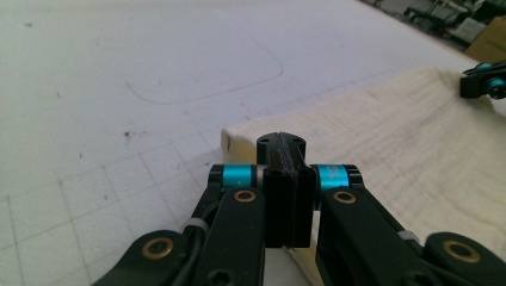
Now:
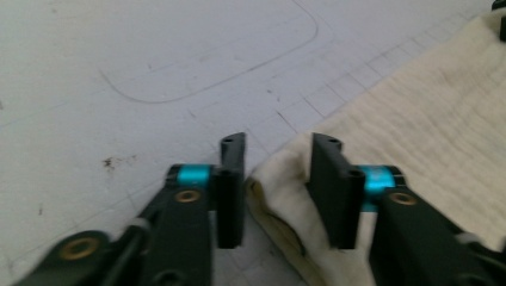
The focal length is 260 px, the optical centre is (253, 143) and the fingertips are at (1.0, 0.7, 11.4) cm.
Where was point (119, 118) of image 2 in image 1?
[136, 110]
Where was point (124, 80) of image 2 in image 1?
[141, 88]
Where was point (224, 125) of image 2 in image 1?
[208, 121]
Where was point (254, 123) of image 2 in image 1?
[229, 122]
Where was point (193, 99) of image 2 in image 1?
[188, 104]
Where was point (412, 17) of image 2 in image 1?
[355, 69]
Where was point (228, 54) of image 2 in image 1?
[215, 80]
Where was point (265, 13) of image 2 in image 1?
[245, 58]
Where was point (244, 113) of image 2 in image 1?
[223, 115]
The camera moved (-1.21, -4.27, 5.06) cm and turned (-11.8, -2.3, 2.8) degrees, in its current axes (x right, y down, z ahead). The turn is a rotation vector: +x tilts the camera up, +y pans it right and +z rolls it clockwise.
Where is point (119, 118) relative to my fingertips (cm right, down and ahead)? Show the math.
Same point in image 1: (136, 110)
Lens distortion: small
With the camera's turn undone = (136, 110) rotated by (11.8, 2.3, -2.8) degrees = (140, 60)
Parallax in y = 60 - 118 = -58 px
Pixels from centre = 60 - 143 = -83 px
Depth = (focal length * move down - pixels from centre * move ahead) / parallax = (260 * (-4.27) - (-83) * 5.06) / (-58) = (-1110.2 - (-419.98)) / (-58) = -690.22 / (-58) = 11.9 cm
Right of the camera = (x - centre x) * depth / focal length = (119 - 253) * 11.9 / 260 = -6.1 cm
Down from the camera = (y - centre y) * depth / focal length = (118 - 143) * 11.9 / 260 = -1.1 cm
From the fingertips = (right, down, depth) - fingertips = (-6.1, -1.1, 11.9) - (1.0, 0.7, 11.4) = (-7.1, -1.8, 0.5) cm
If I closed now, would that point be between the fingertips? no
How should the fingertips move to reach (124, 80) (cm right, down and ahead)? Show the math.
Same point in image 1: (141, 88)
Lens distortion: small
With the camera's turn undone = (141, 88) rotated by (11.8, 2.3, -2.8) degrees = (142, 36)
Parallax in y = 36 - 80 = -44 px
Pixels from centre = 36 - 143 = -107 px
Depth = (focal length * move down - pixels from centre * move ahead) / parallax = (260 * (-4.27) - (-107) * 5.06) / (-44) = (-1110.2 - (-541.42)) / (-44) = -568.78 / (-44) = 12.9 cm
Right of the camera = (x - centre x) * depth / focal length = (124 - 253) * 12.9 / 260 = -6.4 cm
Down from the camera = (y - centre y) * depth / focal length = (80 - 143) * 12.9 / 260 = -3.1 cm
From the fingertips = (right, down, depth) - fingertips = (-6.4, -3.1, 12.9) - (1.0, 0.7, 11.4) = (-7.4, -3.8, 1.5) cm
If I closed now, would that point be between the fingertips? no
